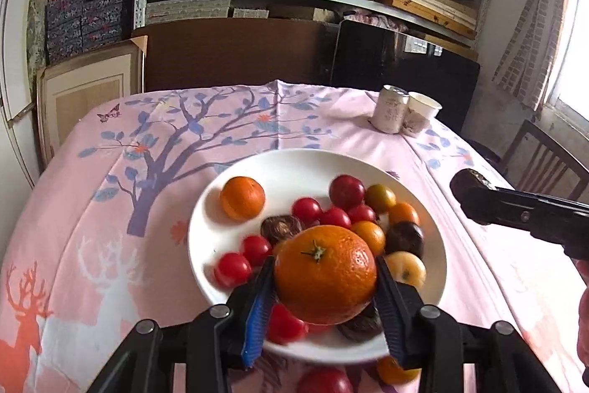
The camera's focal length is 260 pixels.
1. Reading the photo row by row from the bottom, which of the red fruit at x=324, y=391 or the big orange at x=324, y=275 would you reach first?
the red fruit
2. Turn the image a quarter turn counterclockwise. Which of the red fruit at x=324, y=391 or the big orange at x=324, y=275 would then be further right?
the red fruit
